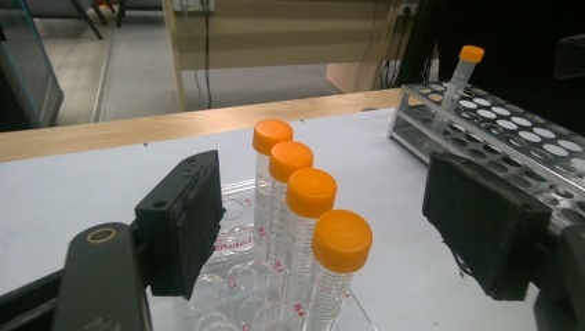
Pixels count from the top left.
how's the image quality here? a bit soft and grainy, but clear enough
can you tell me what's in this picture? a row of clear tubes with orange caps stands in a clear rack between two black gripper fingers, with a metal rack holding another orange-capped tube behind on a white tabletop.
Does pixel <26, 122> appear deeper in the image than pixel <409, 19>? No.
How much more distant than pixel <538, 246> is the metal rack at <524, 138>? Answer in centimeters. 20.6 centimetres.
